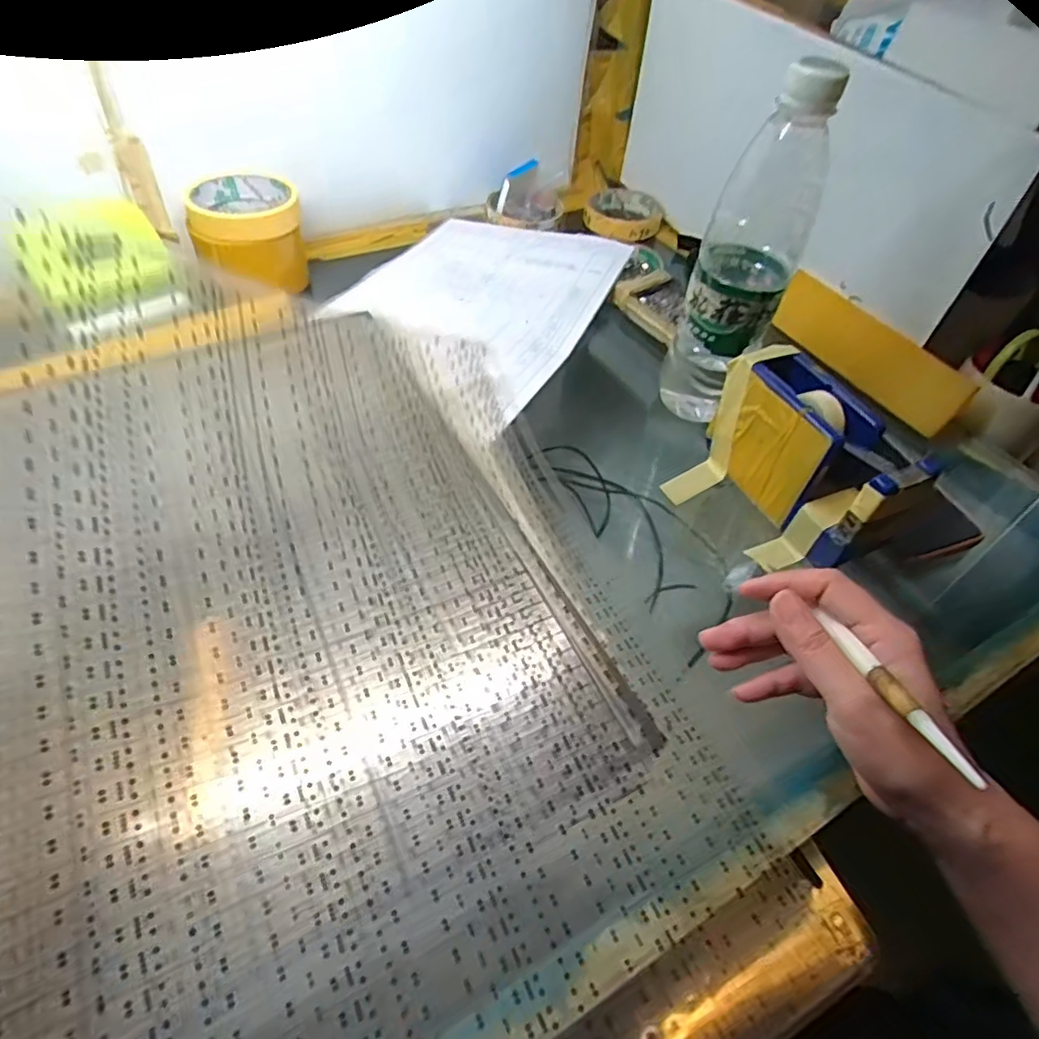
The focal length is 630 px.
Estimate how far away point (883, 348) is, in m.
0.527
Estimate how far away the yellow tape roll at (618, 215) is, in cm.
70.5
